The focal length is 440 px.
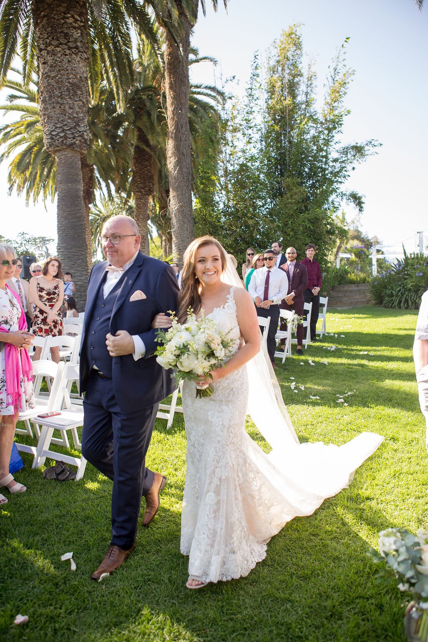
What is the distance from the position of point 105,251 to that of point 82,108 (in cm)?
947

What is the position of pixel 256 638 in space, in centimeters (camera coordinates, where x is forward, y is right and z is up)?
(242, 24, -176)

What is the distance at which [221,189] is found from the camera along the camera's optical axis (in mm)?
17141

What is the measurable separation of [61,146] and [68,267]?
299 cm

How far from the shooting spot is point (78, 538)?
11.3 ft

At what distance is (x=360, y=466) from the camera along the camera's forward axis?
4.43 m

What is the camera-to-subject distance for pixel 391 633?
94.6 inches

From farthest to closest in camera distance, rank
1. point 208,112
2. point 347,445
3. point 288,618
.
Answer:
point 208,112 → point 347,445 → point 288,618

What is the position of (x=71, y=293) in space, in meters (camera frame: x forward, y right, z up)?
(11.30, -3.70, 0.71)

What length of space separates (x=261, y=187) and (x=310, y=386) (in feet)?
38.1

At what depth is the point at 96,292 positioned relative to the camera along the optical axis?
3.27m

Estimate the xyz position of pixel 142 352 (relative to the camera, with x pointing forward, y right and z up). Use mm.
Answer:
(2914, -479, -208)

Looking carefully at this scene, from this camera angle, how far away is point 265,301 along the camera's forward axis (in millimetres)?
8859

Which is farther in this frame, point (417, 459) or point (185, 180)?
point (185, 180)

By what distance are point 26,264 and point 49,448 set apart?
13.0 meters

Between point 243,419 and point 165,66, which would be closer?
point 243,419

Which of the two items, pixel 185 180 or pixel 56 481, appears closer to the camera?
pixel 56 481

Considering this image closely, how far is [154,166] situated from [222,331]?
18.1m

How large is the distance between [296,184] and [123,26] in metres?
9.47

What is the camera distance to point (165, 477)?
4.11 m

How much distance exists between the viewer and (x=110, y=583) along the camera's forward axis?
2914mm

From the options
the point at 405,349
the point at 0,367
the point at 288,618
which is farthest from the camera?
the point at 405,349

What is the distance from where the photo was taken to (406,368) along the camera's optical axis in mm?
8602
